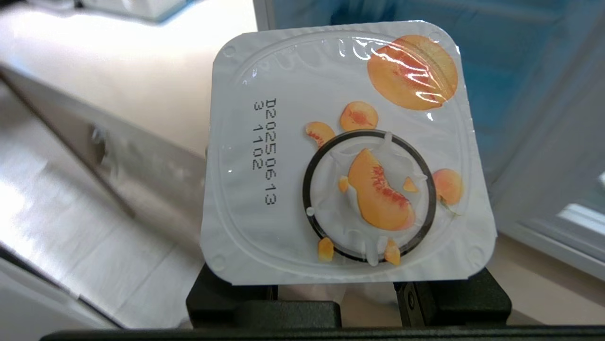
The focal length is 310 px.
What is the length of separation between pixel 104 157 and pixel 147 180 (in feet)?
0.82

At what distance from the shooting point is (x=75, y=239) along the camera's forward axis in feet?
4.74

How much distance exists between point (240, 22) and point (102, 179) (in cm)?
81.3

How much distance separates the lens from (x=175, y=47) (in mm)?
782

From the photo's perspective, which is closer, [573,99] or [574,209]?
[573,99]

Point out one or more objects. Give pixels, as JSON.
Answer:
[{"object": "sealed peach yogurt cup", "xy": [345, 156]}]

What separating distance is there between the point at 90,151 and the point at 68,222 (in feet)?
2.04

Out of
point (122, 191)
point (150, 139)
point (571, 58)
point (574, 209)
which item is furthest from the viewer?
point (122, 191)

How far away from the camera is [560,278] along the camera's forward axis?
0.35m

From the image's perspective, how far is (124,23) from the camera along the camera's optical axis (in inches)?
35.46

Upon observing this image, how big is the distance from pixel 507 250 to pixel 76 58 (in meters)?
1.00

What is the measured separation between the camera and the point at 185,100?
2.053 ft

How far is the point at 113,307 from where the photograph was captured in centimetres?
124.3

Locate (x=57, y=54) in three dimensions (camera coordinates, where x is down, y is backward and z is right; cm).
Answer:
(-30.8, -80.4, -64.4)

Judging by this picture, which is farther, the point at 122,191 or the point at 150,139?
the point at 122,191

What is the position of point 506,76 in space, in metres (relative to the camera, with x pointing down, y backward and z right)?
(-0.082, -0.264, 0.174)

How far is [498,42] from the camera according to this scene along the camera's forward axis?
0.25 m

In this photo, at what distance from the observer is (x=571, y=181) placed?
0.28m
